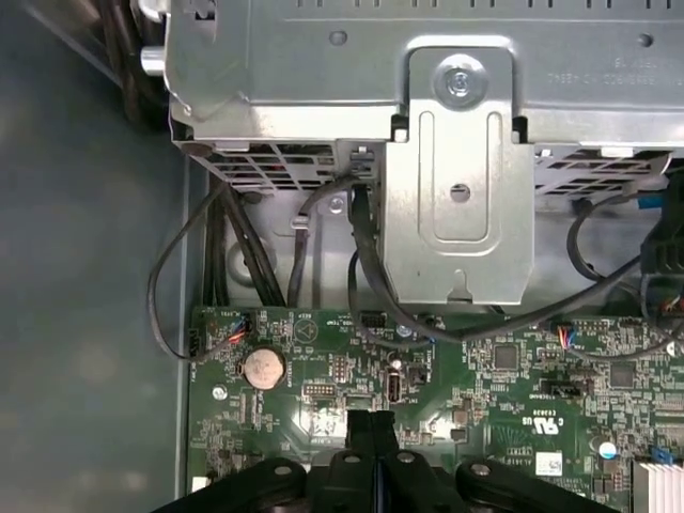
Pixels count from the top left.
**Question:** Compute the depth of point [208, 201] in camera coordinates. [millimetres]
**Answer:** 205 mm

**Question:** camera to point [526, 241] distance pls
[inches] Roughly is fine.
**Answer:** 5 in

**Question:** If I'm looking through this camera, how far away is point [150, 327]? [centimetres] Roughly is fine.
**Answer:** 18 cm

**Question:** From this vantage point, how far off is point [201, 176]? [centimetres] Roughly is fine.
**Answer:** 22 cm

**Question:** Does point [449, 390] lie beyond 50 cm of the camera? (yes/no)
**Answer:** no

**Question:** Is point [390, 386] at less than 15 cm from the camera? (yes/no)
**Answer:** no

